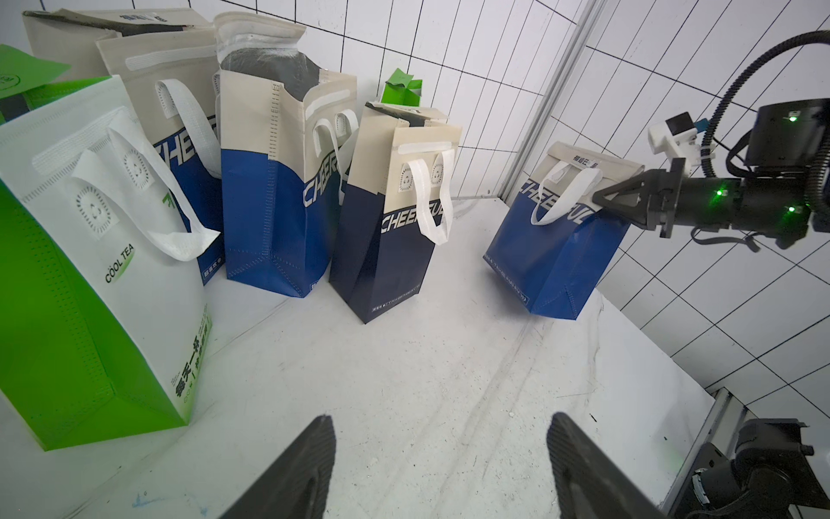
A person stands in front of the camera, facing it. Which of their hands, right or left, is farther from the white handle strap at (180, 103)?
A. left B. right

A. left

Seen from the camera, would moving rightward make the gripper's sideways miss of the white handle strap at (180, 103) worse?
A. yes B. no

A. yes

